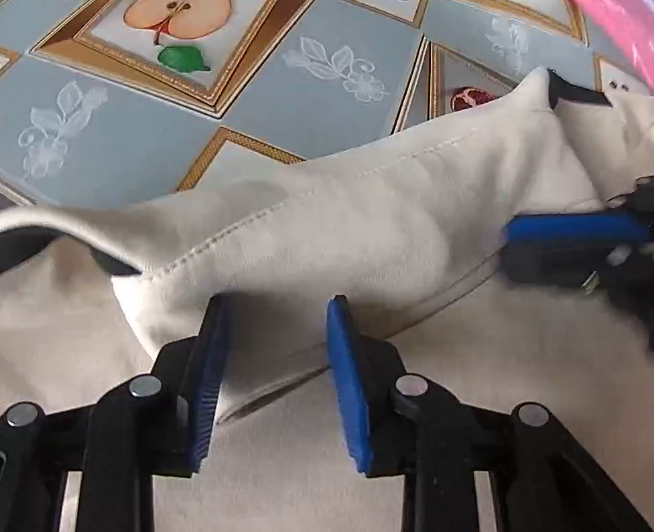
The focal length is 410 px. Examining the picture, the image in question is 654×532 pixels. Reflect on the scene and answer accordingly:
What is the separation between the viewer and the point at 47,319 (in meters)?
0.115

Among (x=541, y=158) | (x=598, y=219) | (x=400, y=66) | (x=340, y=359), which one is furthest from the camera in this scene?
(x=400, y=66)

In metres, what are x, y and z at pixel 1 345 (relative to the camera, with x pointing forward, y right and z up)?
(0.107, -0.109, -0.032)

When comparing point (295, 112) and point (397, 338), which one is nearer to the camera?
point (397, 338)

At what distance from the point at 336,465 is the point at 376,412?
0.042 meters

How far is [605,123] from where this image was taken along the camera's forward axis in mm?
217

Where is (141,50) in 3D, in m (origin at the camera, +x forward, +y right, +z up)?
(0.183, -0.098, 0.114)

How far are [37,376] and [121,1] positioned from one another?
22.6 cm

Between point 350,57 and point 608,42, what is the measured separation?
258 millimetres

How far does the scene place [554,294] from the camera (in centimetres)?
14.6

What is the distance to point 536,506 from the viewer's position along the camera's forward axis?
0.054m

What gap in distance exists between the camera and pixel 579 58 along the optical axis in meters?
0.247

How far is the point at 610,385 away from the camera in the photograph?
0.139 meters

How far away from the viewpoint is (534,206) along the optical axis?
0.157 metres

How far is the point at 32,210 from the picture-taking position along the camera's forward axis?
9.5 centimetres

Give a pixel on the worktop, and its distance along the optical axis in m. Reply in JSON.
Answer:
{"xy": [139, 104], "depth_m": 0.168}

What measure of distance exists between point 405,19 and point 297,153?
0.150m

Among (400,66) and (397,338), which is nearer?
(397,338)
